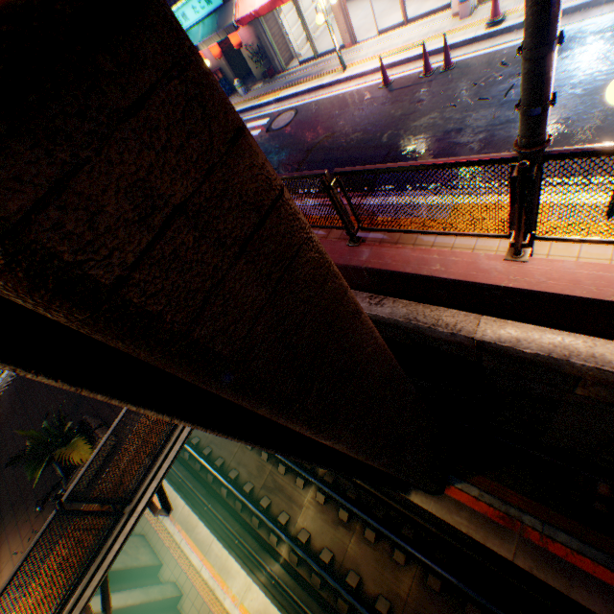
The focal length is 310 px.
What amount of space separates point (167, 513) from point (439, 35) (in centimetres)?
1484

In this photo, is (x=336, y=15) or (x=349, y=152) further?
(x=336, y=15)

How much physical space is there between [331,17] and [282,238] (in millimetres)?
20259

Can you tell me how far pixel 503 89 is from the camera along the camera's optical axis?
23.9 ft

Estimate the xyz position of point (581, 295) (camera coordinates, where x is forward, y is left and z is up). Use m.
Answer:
(3.19, -2.85, 0.11)

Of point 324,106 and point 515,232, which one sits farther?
point 324,106

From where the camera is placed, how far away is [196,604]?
10.0 metres

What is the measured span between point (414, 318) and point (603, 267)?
2.20 meters

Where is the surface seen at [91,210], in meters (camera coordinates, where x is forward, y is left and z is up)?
(1.22, 0.86, 0.38)

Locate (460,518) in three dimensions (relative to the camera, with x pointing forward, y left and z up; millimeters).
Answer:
(8133, -4054, -5604)

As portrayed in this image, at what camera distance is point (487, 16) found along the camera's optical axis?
8914mm

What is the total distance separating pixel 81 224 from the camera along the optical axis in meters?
1.21

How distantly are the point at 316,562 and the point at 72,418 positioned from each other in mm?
8621

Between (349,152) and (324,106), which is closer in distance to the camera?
(349,152)

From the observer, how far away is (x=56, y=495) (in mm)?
4812

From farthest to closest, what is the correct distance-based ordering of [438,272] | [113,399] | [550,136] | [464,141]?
[464,141], [438,272], [550,136], [113,399]

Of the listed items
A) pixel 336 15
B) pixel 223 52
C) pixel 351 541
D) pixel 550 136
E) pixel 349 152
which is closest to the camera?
pixel 550 136

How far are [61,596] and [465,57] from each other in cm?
1506

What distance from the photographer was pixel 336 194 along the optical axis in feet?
15.2

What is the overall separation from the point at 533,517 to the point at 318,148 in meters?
11.8

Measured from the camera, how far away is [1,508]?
7219 mm

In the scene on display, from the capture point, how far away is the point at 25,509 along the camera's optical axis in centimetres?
680

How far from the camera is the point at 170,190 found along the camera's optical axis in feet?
4.71
